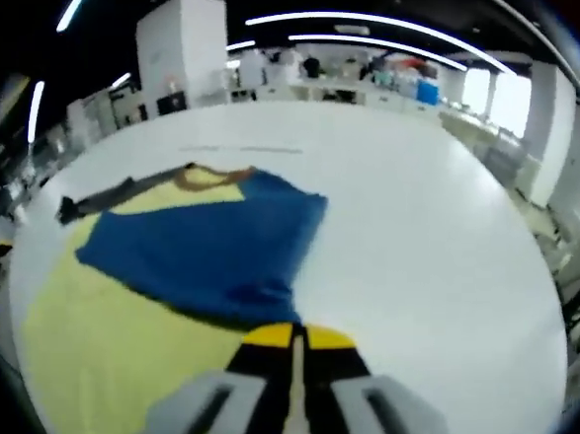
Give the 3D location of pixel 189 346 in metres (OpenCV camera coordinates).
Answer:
(-0.069, 0.086, 0.108)

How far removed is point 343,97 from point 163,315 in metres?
4.65

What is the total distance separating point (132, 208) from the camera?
0.23 m

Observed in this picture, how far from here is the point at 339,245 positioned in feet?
0.59

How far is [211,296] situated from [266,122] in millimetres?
487

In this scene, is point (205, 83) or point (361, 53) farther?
point (361, 53)

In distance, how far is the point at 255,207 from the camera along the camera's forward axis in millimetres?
202

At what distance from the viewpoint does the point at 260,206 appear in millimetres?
203

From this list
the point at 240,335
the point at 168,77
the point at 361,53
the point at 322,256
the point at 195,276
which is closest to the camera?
the point at 240,335

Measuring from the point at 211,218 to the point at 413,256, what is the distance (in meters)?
0.19

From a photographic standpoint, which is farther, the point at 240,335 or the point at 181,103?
the point at 181,103

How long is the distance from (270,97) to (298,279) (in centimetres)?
232.3

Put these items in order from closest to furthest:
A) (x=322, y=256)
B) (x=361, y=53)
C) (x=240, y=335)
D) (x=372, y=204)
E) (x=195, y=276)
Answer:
1. (x=240, y=335)
2. (x=195, y=276)
3. (x=322, y=256)
4. (x=372, y=204)
5. (x=361, y=53)

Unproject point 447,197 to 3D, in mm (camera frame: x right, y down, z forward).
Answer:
(223, -30, 234)

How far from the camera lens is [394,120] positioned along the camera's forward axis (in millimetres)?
580

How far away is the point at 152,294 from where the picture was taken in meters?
0.13

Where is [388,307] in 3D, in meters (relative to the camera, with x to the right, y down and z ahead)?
(0.071, 0.065, 0.127)

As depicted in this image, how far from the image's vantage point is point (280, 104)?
27.69 inches

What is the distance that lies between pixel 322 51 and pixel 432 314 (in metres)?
6.00

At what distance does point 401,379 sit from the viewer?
8.4 cm

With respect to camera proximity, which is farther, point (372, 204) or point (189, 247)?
point (372, 204)

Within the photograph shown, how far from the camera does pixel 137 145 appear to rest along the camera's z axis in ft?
1.69

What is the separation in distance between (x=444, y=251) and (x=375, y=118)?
0.56 metres
